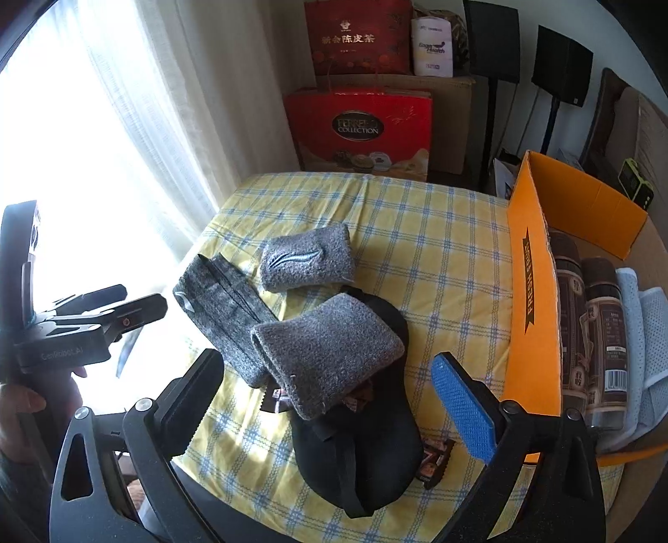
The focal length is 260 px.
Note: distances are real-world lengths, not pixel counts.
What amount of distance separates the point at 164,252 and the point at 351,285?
0.407 m

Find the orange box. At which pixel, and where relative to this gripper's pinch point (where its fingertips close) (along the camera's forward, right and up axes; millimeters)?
[534, 326], offset (3, 142, 3)

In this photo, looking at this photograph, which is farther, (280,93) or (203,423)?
(280,93)

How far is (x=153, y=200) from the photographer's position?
35.9 centimetres

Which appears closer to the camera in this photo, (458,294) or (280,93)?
(458,294)

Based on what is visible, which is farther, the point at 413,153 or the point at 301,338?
the point at 413,153

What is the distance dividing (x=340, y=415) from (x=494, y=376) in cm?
13.0

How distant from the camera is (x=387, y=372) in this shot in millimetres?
172

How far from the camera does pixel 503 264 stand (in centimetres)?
22.5

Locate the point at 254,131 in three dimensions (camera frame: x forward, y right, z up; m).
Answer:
(0.421, -0.139, 0.278)

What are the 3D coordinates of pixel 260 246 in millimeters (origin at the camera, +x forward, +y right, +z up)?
(292, -78, 36)

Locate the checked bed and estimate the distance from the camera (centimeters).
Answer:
(438, 259), 24.2 centimeters

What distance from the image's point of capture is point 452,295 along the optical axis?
218 mm

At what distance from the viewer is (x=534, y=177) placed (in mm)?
208

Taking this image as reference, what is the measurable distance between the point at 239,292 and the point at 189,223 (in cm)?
26.2

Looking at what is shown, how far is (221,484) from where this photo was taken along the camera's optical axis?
0.147 m

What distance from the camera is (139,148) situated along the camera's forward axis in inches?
10.72

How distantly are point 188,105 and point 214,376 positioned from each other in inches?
13.18

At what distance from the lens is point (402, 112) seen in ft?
1.387
